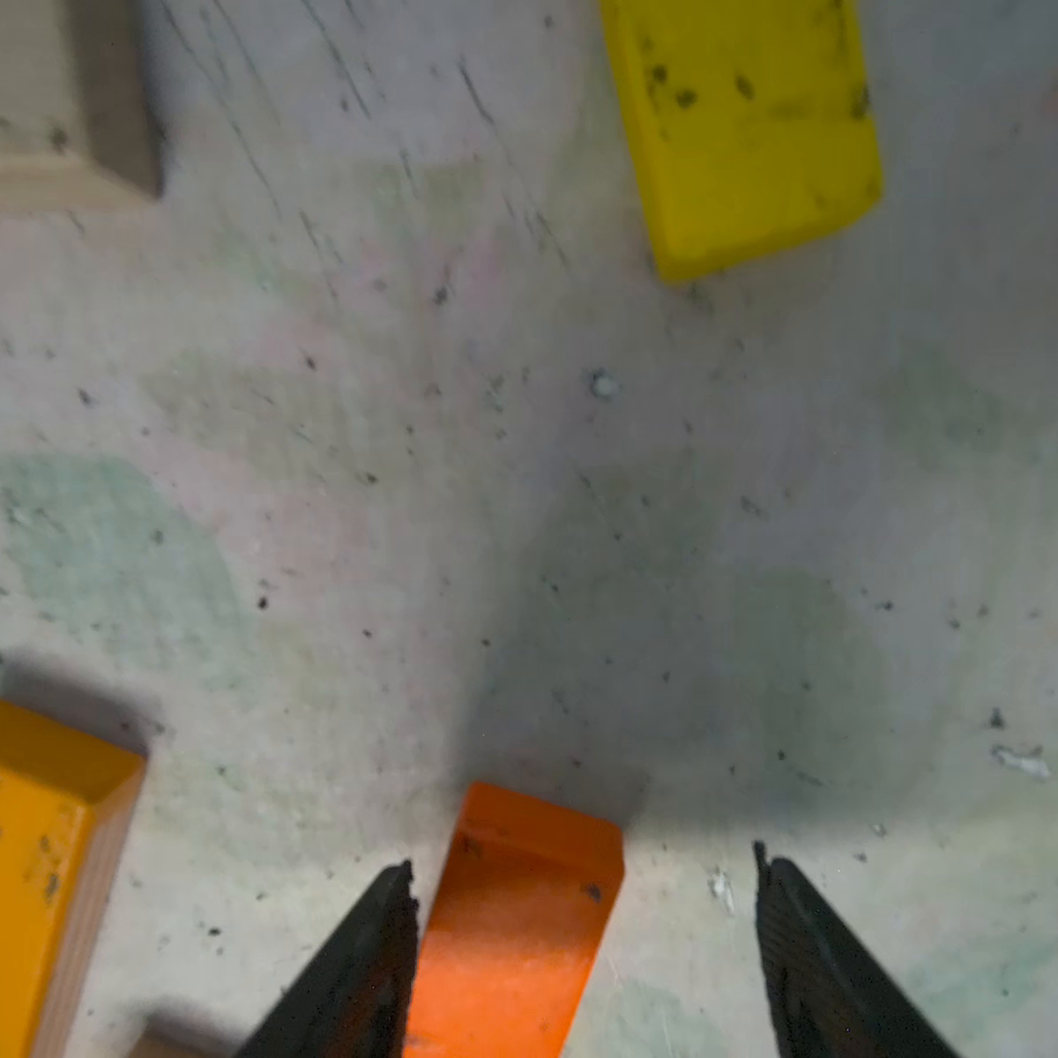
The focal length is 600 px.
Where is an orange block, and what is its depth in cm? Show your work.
Position in the image: (532, 875)
Edges: (429, 915), (592, 964)
Size in the image = sqrt((592 - 429)^2 + (964 - 915)^2) = 170 px
Physical size ≈ 2.8 cm
Distance from the camera = focal length * physical size / size in the image = 600 * 2.8 / 170 = 9.9 cm
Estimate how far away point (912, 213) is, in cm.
9.0
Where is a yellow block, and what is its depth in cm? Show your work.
Position in the image: (744, 93)
Edges: (630, 142), (869, 96)
Size in the image = sqrt((869 - 630)^2 + (142 - 96)^2) = 243 px
Physical size ≈ 3.0 cm
Distance from the camera = focal length * physical size / size in the image = 600 * 3.0 / 243 = 7.4 cm
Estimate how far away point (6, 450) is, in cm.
9.9
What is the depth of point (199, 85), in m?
0.089
